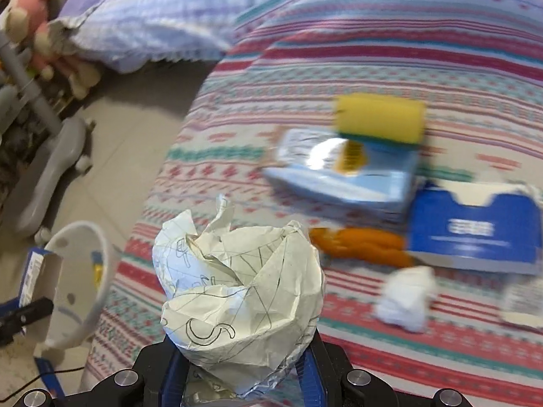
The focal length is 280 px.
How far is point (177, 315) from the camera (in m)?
0.09
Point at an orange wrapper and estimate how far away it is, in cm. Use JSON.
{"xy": [360, 245], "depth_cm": 17.5}
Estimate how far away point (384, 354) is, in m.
0.16
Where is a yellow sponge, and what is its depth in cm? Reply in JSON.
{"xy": [379, 119], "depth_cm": 13.8}
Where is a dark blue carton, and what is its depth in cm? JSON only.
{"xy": [474, 232], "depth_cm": 13.1}
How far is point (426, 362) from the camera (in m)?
0.15
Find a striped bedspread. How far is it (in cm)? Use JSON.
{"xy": [436, 361], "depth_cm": 14.5}
